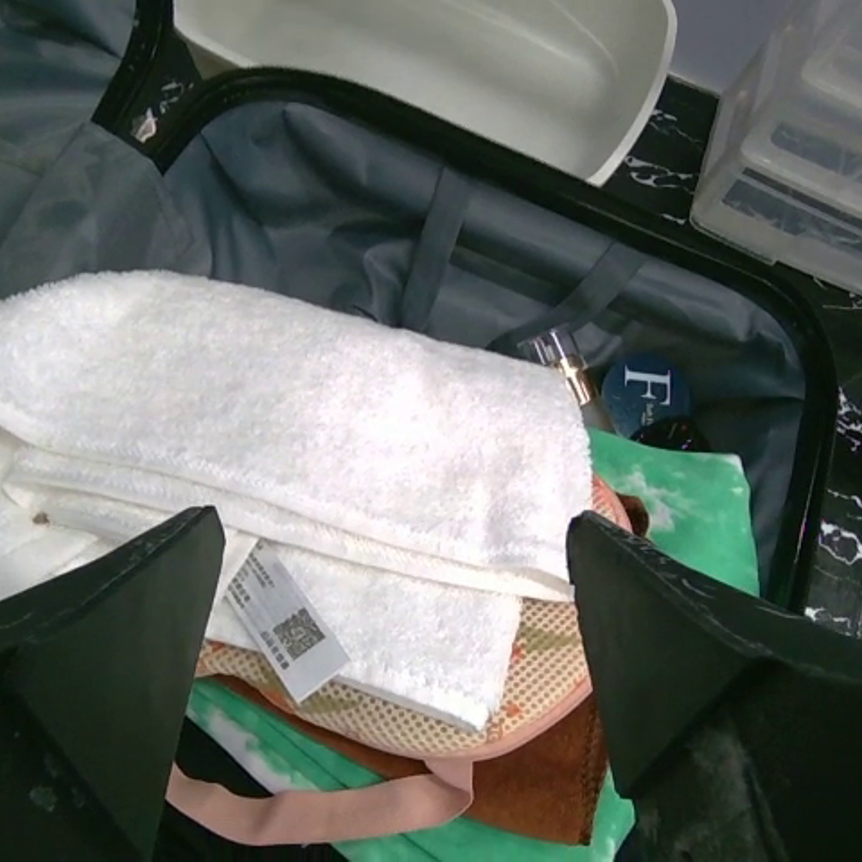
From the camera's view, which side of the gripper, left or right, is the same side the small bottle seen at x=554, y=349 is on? right
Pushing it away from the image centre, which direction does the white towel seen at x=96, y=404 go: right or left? left
